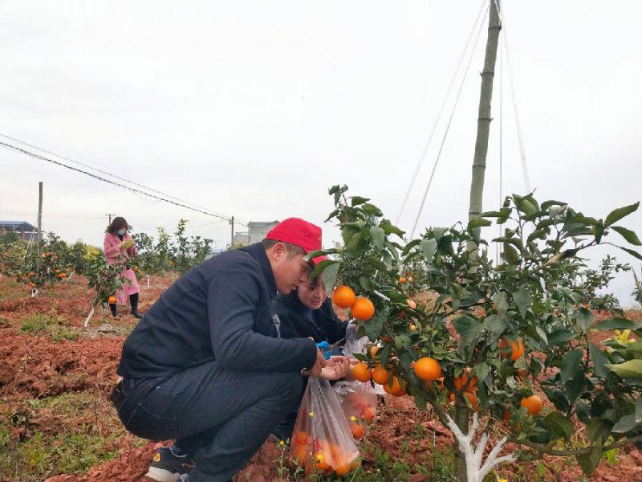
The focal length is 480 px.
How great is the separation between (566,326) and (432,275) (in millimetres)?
505

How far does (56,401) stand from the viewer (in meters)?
3.35

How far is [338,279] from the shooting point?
5.52 feet

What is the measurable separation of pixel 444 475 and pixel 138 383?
4.43 feet

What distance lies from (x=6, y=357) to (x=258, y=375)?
10.9 ft

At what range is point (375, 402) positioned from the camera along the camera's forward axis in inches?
96.0

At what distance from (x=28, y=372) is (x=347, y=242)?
351 cm

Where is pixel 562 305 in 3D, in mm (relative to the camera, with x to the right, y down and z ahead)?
(853, 228, 1675)

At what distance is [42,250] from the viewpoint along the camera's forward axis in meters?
10.0

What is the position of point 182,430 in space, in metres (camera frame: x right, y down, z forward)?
(-0.55, 0.75, 1.89)

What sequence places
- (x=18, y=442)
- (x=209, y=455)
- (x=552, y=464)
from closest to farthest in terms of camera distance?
1. (x=209, y=455)
2. (x=552, y=464)
3. (x=18, y=442)

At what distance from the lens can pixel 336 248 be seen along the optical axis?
1.61m

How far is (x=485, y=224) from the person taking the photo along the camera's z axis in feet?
4.66

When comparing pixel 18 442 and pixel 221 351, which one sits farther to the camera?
pixel 18 442

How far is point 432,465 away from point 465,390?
2.30 feet

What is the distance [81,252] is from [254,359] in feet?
40.7

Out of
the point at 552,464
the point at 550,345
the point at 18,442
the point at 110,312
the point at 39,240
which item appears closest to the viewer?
the point at 550,345

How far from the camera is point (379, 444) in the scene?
238 centimetres

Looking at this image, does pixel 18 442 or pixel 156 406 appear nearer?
pixel 156 406

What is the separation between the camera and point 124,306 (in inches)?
342

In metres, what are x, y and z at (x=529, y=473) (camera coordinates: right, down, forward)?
(0.95, 1.06, 2.17)

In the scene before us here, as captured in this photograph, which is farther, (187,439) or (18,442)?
(18,442)

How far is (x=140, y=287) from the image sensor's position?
13336mm
